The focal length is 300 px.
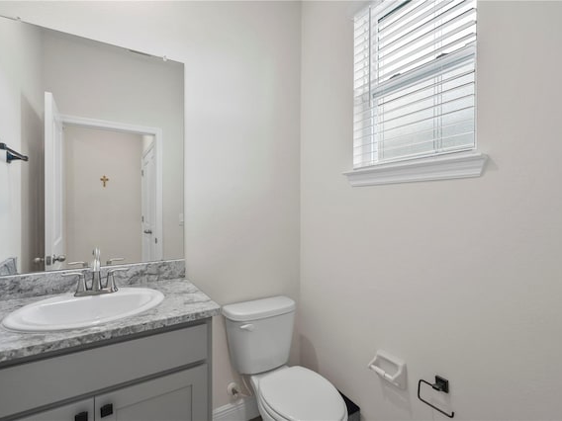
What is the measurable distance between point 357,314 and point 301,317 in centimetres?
54

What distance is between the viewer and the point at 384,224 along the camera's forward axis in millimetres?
1436

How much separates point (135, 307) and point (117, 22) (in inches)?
51.8

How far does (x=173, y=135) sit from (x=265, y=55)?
0.77m

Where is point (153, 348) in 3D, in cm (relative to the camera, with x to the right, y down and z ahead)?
(-44, 47, 105)

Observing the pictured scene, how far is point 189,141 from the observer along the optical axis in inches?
64.1

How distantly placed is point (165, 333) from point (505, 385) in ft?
3.90

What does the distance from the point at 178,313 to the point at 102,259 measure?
616 millimetres

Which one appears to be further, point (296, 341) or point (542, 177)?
point (296, 341)

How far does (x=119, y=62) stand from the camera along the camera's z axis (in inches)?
57.7

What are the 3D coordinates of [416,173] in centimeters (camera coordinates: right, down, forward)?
(58, -16, 127)

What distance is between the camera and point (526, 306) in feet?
3.15

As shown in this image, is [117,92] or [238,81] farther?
[238,81]

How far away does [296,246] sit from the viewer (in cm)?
203

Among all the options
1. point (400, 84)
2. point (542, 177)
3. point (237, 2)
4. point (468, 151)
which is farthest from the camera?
point (237, 2)

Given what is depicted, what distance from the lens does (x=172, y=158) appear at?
1604mm

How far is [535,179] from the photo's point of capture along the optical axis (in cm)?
93

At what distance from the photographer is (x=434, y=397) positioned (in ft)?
4.06

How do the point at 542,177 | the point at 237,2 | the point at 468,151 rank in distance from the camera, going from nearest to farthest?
1. the point at 542,177
2. the point at 468,151
3. the point at 237,2

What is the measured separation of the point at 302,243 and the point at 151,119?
115cm

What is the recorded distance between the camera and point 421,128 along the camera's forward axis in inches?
52.8

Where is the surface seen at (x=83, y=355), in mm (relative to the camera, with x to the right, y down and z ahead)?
(-604, 444, 944)
